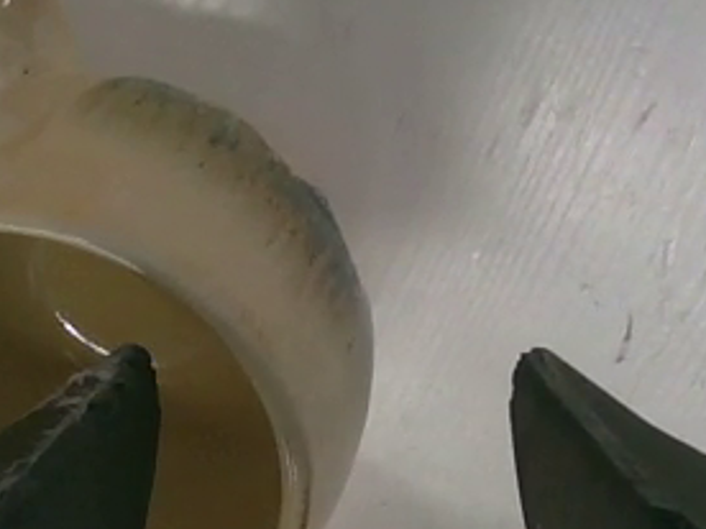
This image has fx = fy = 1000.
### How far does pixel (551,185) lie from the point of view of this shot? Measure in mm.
222 millimeters

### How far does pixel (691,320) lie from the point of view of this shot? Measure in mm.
234 millimeters

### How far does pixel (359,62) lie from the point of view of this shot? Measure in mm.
213 millimeters

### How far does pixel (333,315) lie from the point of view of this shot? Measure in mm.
160 millimeters

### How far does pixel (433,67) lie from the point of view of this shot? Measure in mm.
213 millimeters

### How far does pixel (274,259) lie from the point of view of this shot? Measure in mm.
151 millimeters

